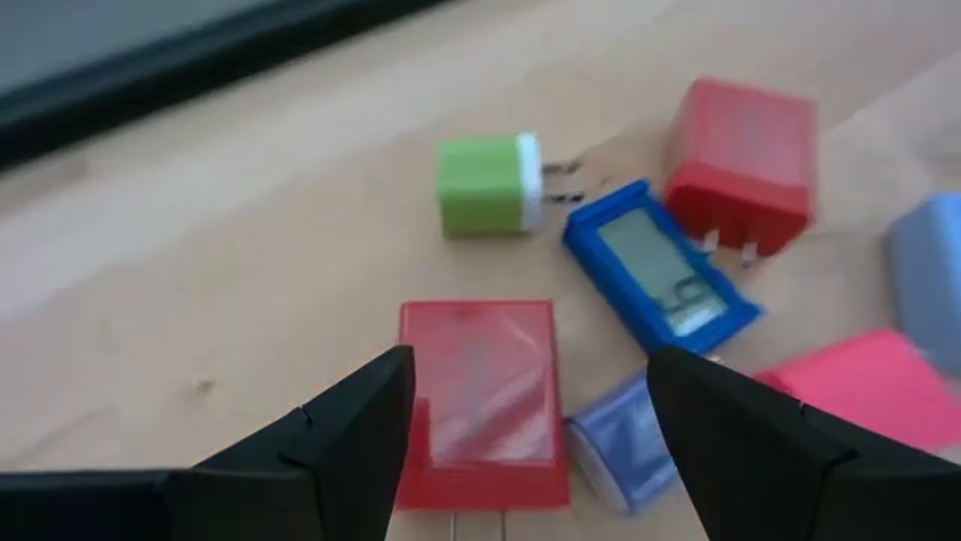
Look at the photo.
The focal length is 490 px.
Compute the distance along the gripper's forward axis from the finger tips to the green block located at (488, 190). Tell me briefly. Approx. 2.5 in.
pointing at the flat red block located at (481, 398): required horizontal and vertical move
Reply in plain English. 0.4 in left and 0.7 in down to line up with the flat red block located at (481, 398).
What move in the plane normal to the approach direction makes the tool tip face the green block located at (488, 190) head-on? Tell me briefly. 0.4 in left and 1.1 in up, then it's aligned.
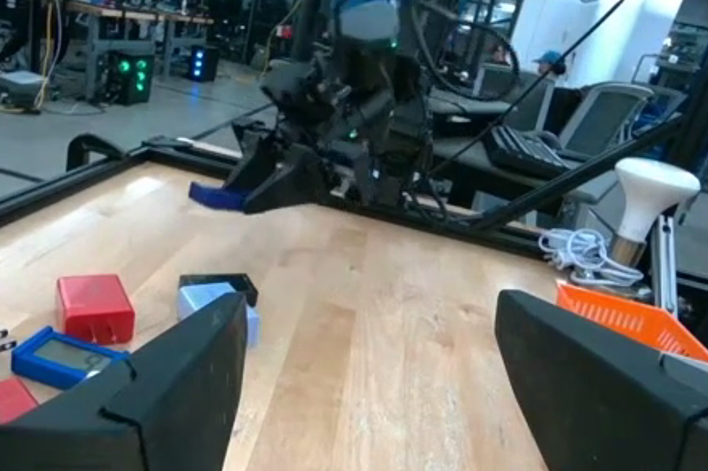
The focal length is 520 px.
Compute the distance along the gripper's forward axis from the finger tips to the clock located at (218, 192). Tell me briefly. Approx. 13.1 in.
